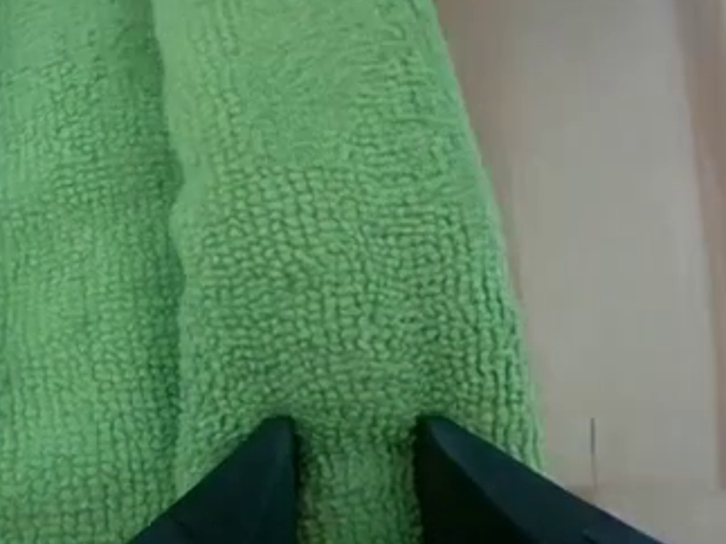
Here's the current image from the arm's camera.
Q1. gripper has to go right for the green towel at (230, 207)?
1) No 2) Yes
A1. 1

